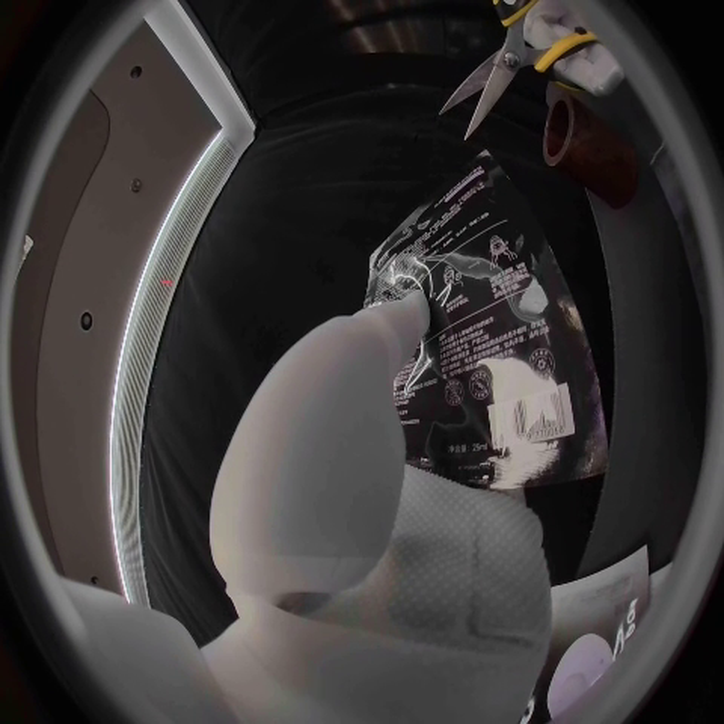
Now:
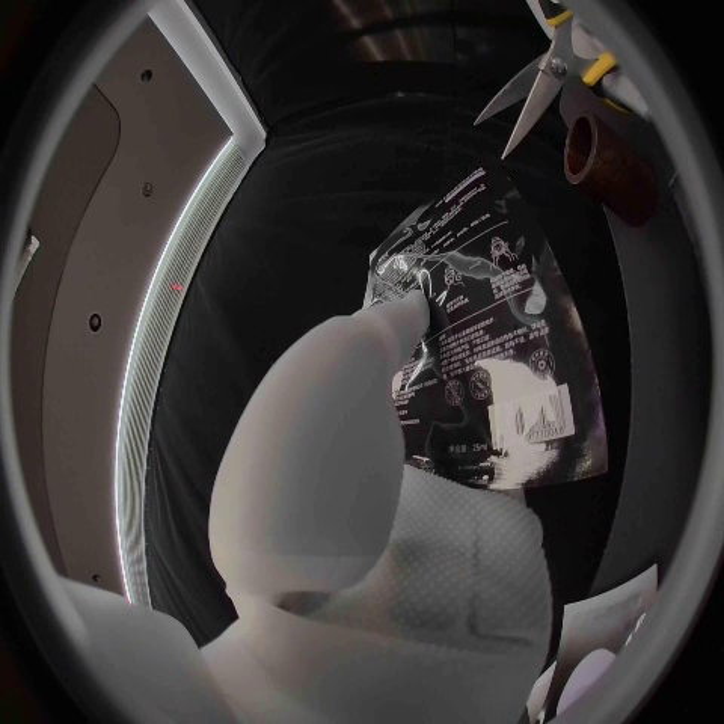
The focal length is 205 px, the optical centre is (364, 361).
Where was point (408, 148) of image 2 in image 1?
[397, 138]
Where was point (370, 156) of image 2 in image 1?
[360, 146]
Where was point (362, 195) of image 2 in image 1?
[352, 185]
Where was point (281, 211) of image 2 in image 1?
[270, 204]
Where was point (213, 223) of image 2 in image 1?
[203, 218]
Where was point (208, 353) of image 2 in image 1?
[200, 348]
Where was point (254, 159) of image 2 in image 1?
[243, 151]
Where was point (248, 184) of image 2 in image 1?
[237, 177]
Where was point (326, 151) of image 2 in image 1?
[316, 142]
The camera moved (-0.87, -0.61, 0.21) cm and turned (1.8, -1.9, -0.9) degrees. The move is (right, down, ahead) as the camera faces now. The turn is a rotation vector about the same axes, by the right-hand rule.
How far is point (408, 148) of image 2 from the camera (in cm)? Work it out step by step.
In image 1: (397, 138)
Lens distortion: too large to triangulate
Depth by eye ≈ 63.7 cm
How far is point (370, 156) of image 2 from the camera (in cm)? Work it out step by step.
In image 1: (360, 146)
Lens distortion: small
With the camera's turn undone = (360, 146) rotated by (-1.8, 1.9, 0.9) degrees = (370, 159)
Disparity in y = 159 - 156 = 3 px, too small to triangulate
Depth by eye ≈ 69.0 cm
